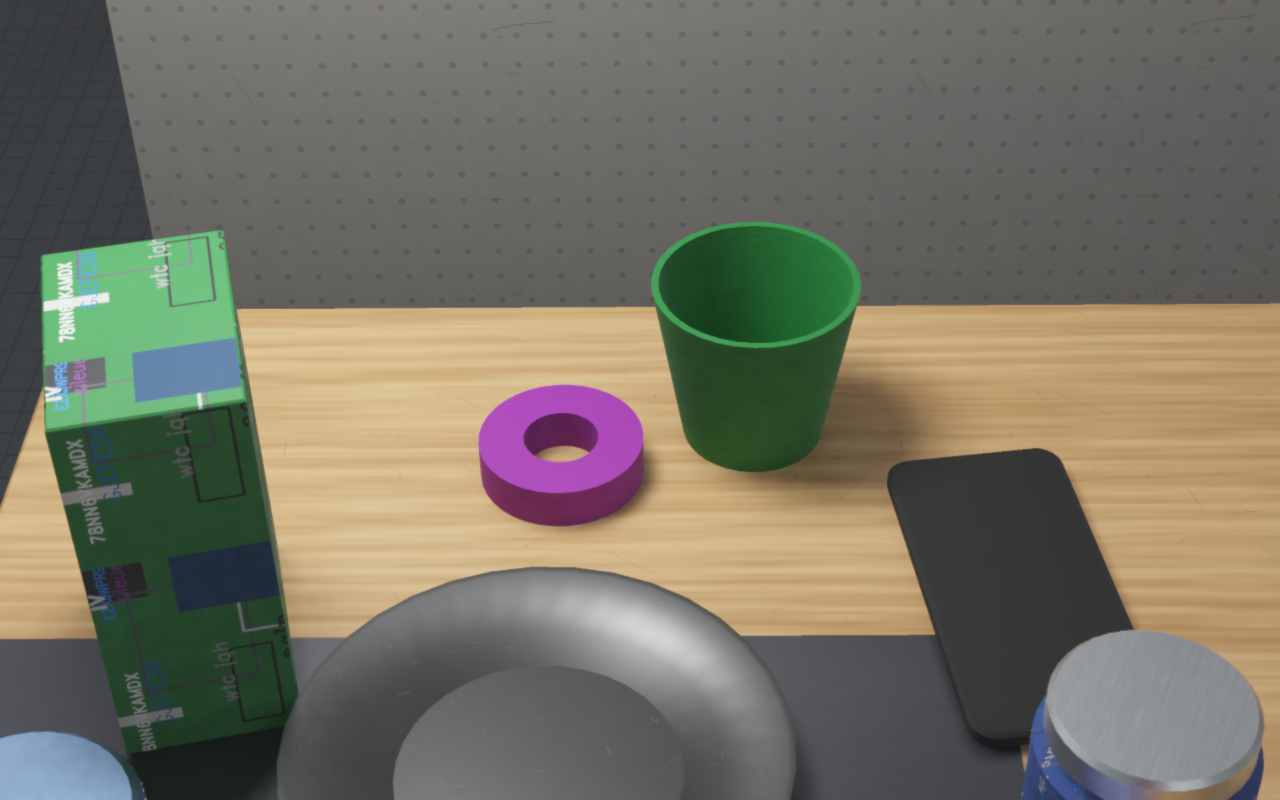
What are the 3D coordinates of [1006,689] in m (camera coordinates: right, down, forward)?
(0.139, 0.110, 0.806)

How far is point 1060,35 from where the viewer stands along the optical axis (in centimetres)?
112.5

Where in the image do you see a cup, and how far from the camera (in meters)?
(754,303), 0.939 meters

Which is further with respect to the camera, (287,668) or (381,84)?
(381,84)

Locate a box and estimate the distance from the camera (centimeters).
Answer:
(166, 488), 72.2 centimeters

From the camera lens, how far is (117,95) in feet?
9.217

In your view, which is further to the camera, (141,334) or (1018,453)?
(1018,453)

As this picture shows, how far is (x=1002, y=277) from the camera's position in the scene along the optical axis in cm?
122.8

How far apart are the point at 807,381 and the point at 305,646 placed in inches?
9.07

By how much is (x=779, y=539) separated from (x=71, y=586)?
0.954 feet

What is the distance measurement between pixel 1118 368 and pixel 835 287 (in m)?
0.149

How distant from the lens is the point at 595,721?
2.634 feet

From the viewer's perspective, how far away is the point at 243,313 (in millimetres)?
1008

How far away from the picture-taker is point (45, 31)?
115.75 inches

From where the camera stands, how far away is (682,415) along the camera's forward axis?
92.0cm

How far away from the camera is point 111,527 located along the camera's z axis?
0.728 m

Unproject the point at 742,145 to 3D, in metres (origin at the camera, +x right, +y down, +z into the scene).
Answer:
(0.056, -0.140, 1.172)

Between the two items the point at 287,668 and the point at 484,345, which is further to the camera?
the point at 484,345

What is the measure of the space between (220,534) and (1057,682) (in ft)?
0.948
